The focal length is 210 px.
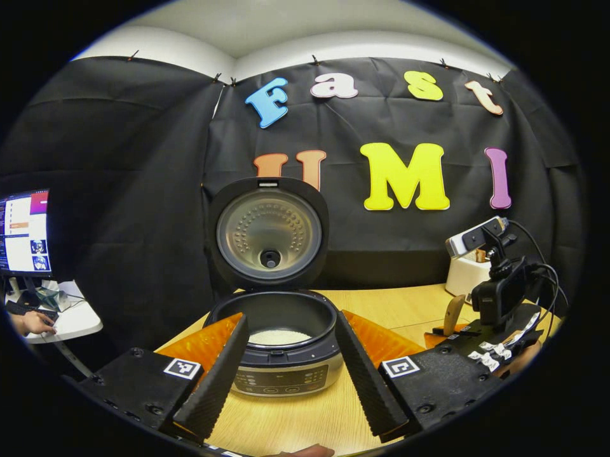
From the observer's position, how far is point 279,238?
0.356 meters

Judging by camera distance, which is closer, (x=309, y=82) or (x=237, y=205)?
(x=237, y=205)

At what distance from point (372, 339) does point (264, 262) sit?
0.282 meters

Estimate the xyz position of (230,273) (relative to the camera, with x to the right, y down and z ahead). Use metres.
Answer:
(-0.138, 0.096, 0.346)

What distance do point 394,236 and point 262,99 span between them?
930 mm

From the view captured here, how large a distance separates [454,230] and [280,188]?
0.669 m

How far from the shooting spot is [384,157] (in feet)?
2.180

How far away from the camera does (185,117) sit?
2.316ft

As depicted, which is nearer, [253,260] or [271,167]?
[253,260]

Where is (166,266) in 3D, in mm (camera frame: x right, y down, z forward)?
(-581, 181, 692)

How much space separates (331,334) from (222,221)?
10.18 inches

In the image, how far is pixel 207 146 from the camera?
32.27 inches

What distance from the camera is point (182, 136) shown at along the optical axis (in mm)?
718

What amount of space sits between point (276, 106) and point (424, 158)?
69.2 cm

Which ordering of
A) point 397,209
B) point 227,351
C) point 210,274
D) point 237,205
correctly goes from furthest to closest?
point 210,274
point 397,209
point 237,205
point 227,351

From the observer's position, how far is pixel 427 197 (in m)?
0.625

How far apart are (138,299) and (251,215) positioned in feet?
2.460

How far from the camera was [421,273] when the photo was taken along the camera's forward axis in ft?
2.202

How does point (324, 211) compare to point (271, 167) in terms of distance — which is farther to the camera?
point (271, 167)

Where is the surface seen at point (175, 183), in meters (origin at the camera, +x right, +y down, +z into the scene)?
(-0.555, -0.223, 0.722)

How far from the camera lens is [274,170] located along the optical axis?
2.563 feet

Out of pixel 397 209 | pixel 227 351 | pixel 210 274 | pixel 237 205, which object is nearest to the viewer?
pixel 227 351

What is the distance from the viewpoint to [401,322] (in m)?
0.443
